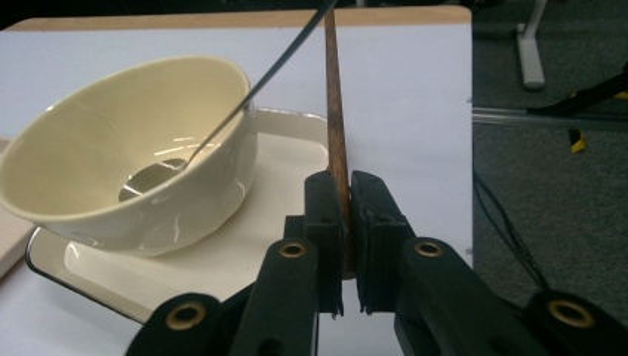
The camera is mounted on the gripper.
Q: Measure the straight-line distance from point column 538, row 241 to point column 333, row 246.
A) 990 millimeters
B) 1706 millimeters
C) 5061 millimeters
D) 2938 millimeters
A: A
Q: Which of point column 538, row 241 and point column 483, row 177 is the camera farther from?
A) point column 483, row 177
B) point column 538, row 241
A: A
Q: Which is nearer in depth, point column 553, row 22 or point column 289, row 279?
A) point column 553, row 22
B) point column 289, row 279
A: B
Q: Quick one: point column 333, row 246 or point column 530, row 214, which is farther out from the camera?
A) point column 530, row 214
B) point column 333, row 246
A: A
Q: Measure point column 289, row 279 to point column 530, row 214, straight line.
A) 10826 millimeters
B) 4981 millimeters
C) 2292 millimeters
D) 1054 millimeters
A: D
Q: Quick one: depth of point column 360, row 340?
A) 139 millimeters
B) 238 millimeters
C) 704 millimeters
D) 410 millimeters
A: A
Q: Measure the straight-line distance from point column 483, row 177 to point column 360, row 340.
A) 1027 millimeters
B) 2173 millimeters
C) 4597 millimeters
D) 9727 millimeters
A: A
